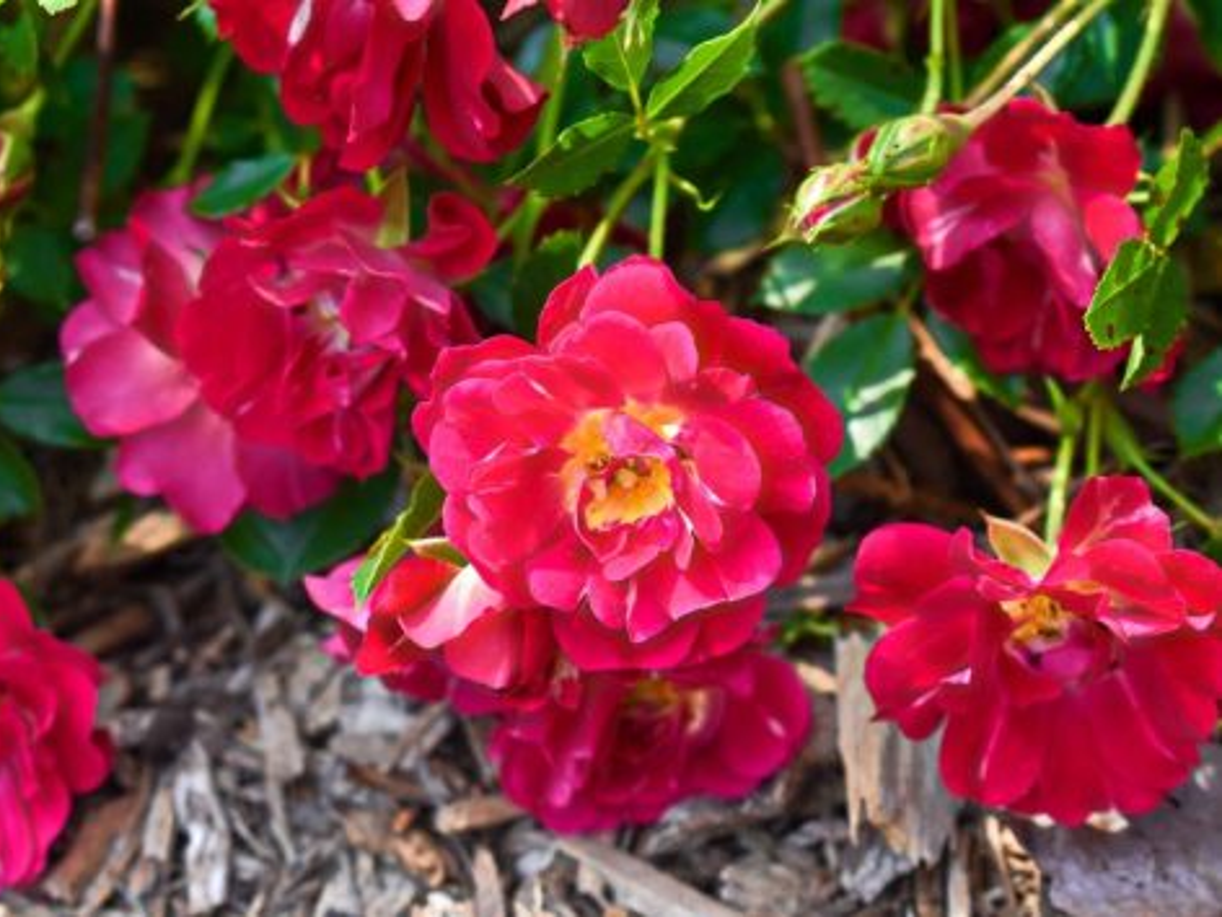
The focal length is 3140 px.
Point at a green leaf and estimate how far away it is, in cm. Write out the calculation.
Pixel: (311, 532)
Endpoints: (236, 558), (392, 501)
Size in the image = sqrt((392 - 236)^2 + (558 - 501)^2) = 166 px
Real size ≈ 2.7 cm
Distance = focal length * real size / size in the image = 3140 * 2.7 / 166 = 51.1 cm
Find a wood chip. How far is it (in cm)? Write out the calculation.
Pixel: (889, 768)
Endpoints: (837, 643), (930, 863)
Size in the image = sqrt((930 - 837)^2 + (863 - 643)^2) = 239 px
Real size ≈ 3.7 cm
Distance = focal length * real size / size in the image = 3140 * 3.7 / 239 = 48.6 cm
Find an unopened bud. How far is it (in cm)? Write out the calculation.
Pixel: (915, 148)
Endpoints: (868, 172), (964, 123)
Size in the image = sqrt((964 - 868)^2 + (172 - 123)^2) = 108 px
Real size ≈ 1.5 cm
Distance = focal length * real size / size in the image = 3140 * 1.5 / 108 = 43.6 cm
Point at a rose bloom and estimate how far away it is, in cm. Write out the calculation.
Pixel: (633, 454)
Endpoints: (420, 439), (824, 470)
Size in the image = sqrt((824 - 420)^2 + (470 - 439)^2) = 405 px
Real size ≈ 5.4 cm
Distance = focal length * real size / size in the image = 3140 * 5.4 / 405 = 41.9 cm
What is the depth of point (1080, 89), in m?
0.51
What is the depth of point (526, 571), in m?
0.42
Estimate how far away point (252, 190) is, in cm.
49.8
